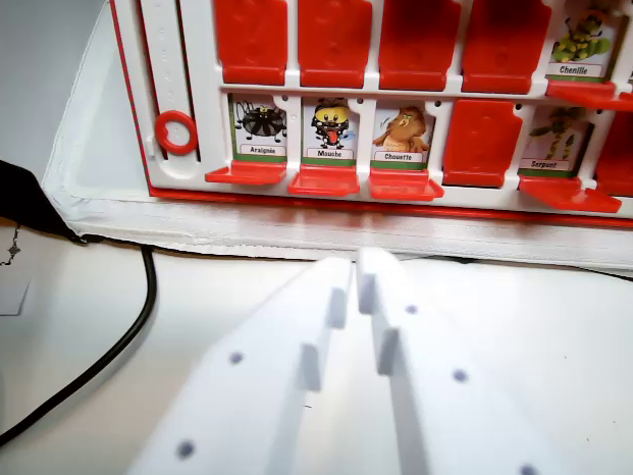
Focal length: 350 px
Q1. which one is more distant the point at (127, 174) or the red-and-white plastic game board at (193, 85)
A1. the point at (127, 174)

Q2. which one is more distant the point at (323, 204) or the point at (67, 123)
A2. the point at (67, 123)

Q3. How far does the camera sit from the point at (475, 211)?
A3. 166 millimeters

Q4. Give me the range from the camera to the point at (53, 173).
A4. 190 millimeters

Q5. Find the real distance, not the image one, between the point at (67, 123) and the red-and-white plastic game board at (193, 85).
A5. 102 millimeters

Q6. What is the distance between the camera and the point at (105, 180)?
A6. 189 millimeters

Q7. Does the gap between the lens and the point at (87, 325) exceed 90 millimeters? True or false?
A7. true

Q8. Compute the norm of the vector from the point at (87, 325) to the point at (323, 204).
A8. 132 millimeters

